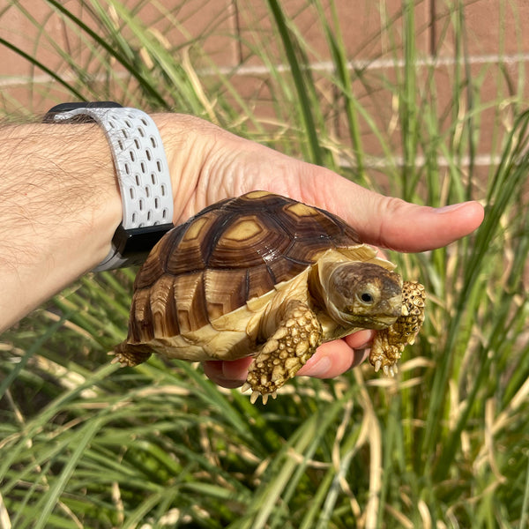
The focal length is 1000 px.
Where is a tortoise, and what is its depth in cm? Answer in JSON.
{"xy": [268, 291], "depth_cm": 37.8}
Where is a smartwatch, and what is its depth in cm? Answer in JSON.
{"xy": [130, 174], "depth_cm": 45.2}
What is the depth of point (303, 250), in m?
0.386
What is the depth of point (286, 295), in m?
0.385
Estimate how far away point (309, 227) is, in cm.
39.2
